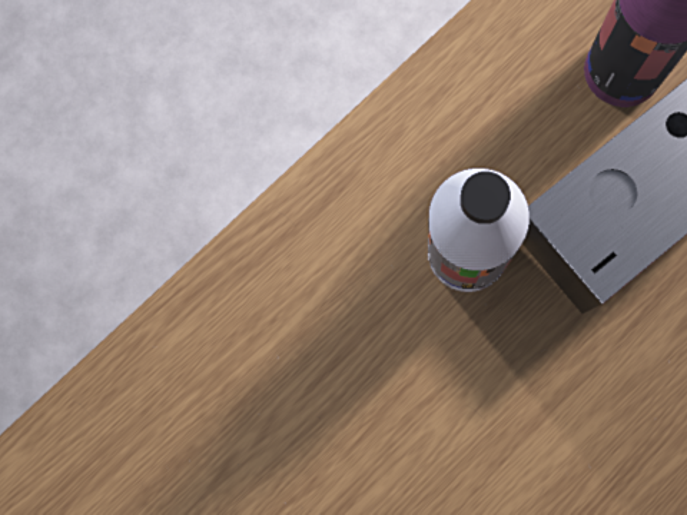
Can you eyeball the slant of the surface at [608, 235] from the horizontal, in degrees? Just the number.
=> 0
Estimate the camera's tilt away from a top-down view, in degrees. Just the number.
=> 12
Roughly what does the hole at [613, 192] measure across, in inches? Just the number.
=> 1.4
